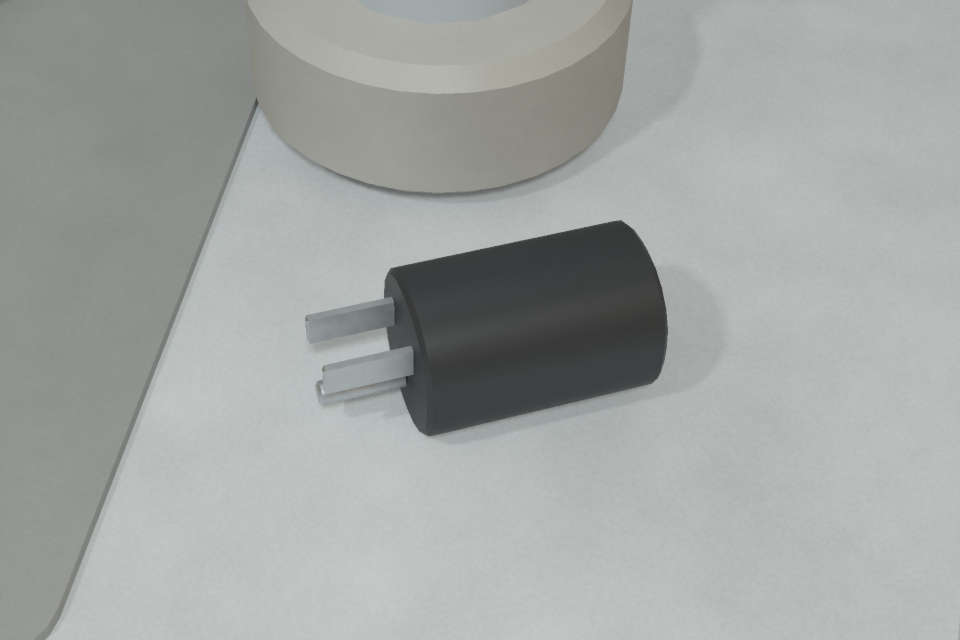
Estimate the camera's range to the plug at pixel column 506, row 329. -> 280 millimetres, roughly.
the depth at the surface at column 645, row 300? -> I'd estimate 286 millimetres.
Check whether the distance from the camera to the surface at column 535, row 288 exceeds 700 millimetres. -> no
Give me the depth of the surface at column 379, row 292. -> 324 millimetres.
Distance of the surface at column 366, row 94 from the lens? -> Maybe 319 millimetres.
Check: the surface at column 389, row 168 nearer than 700 millimetres to camera? -> yes
How much distance separates the camera from the surface at column 525, row 135? -> The surface at column 525, row 135 sits about 330 millimetres away.
Guess how far the surface at column 266, row 88 is from the lens. -> About 342 millimetres.
